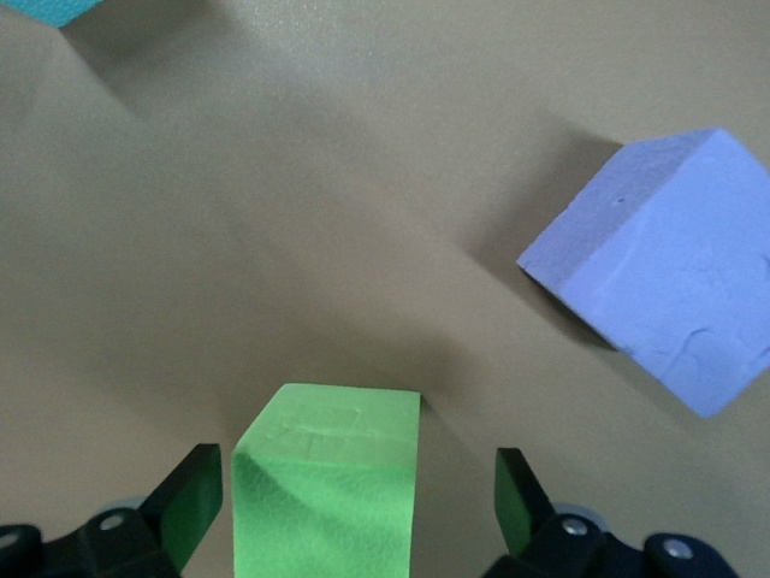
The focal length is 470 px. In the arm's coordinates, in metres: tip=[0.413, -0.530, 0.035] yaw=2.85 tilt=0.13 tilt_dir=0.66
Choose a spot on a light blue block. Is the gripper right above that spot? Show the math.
Light blue block: at (656, 253)
Spot straight below the gripper: (359, 470)
Error right in the image ≈ 0.086 m
Error up in the image ≈ 0.077 m
Image right, in the arm's axes = (cos(yaw), sin(yaw)) = (cos(2.85), sin(2.85)) = (-0.958, 0.287)
Image up, in the arm's axes = (-sin(yaw), cos(yaw)) = (-0.287, -0.958)
Move = error right * image right + error up * image up = 0.086 * (-0.958, 0.287) + 0.077 * (-0.287, -0.958) = (-0.104, -0.049) m
New position = tip + move = (0.413, -0.530) + (-0.104, -0.049) = (0.309, -0.579) m
Length of the move = sqrt((-0.104)^2 + (-0.049)^2) = 0.115 m
Lined up (within 0.02 m)? 0.115 >= 0.02, so no
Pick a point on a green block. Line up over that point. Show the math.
Green block: at (325, 464)
Spot straight below the gripper: (359, 470)
Error right in the image ≈ -0.007 m
Error up in the image ≈ 0.015 m
Image right, in the arm's axes = (cos(yaw), sin(yaw)) = (cos(2.85), sin(2.85)) = (-0.958, 0.287)
Image up, in the arm's axes = (-sin(yaw), cos(yaw)) = (-0.287, -0.958)
Move = error right * image right + error up * image up = -0.007 * (-0.958, 0.287) + 0.015 * (-0.287, -0.958) = (0.002, -0.016) m
New position = tip + move = (0.413, -0.530) + (0.002, -0.016) = (0.415, -0.546) m
Length of the move = sqrt(0.002^2 + (-0.016)^2) = 0.016 m
Lined up before moving (within 0.02 m)? 0.016 < 0.02, so yes
